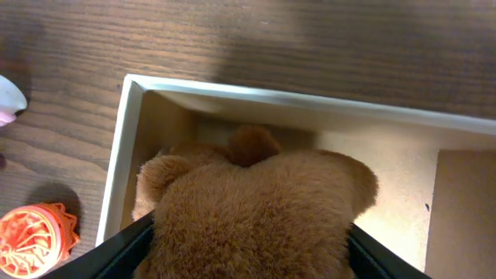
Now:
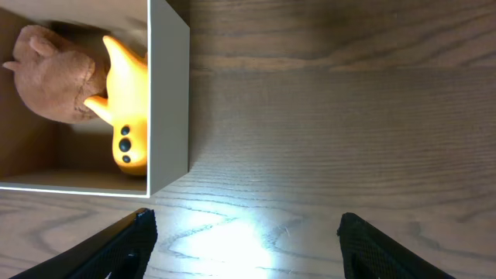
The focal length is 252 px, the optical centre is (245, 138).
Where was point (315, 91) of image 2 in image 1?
out of view
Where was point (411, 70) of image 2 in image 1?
out of view
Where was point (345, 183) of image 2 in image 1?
out of view
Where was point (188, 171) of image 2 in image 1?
out of view
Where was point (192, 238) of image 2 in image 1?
out of view
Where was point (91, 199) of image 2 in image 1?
out of view
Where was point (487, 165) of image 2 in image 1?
out of view
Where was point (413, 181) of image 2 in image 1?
out of view
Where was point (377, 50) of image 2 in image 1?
out of view
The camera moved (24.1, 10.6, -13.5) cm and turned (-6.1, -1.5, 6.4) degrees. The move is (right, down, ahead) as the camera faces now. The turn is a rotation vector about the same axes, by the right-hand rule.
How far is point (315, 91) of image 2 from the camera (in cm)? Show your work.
Match in image 1: out of view, so can't triangulate
Depth by eye ≈ 30.0 cm
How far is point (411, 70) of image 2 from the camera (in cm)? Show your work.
Match in image 1: out of view, so can't triangulate
Depth by eye ≈ 28.7 cm
